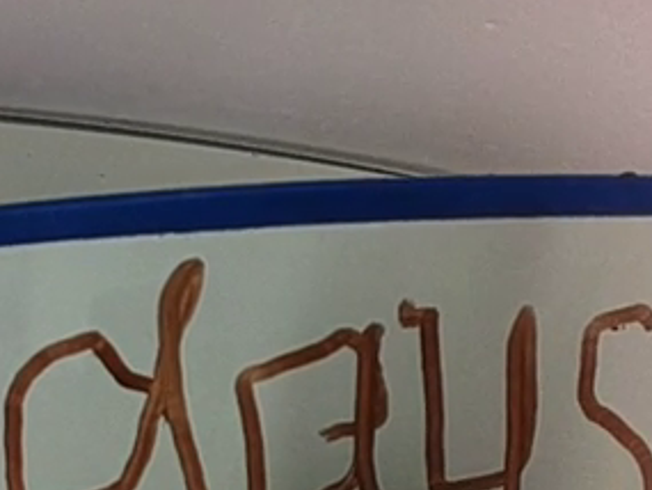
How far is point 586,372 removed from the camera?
110mm

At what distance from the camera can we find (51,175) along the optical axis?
0.48 m

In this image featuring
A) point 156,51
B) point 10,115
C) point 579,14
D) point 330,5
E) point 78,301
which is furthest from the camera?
point 10,115

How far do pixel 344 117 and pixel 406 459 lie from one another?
1.368 feet

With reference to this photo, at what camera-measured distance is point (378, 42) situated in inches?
18.65

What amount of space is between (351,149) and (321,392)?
425mm

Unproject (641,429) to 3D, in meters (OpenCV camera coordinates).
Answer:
(0.049, 0.026, 0.113)

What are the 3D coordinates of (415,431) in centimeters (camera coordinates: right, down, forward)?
(1.3, 2.6, 10.9)

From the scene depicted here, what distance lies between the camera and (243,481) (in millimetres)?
108

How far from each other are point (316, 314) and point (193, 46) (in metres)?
0.44

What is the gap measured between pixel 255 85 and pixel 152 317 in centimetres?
42.8

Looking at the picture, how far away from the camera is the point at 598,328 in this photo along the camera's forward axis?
0.357 ft

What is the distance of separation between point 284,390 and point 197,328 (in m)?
0.01

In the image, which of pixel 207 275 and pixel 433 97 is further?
pixel 433 97

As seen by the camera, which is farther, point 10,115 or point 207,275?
point 10,115

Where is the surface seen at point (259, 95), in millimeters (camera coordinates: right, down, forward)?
(-42, -100, 518)

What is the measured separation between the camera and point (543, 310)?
10.7cm

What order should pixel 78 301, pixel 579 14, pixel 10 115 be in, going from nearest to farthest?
pixel 78 301
pixel 579 14
pixel 10 115

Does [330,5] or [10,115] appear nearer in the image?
[330,5]

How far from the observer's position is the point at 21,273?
0.10 m

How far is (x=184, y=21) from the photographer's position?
498 millimetres

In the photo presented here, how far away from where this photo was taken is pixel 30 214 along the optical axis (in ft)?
0.32

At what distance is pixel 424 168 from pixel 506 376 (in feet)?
1.36
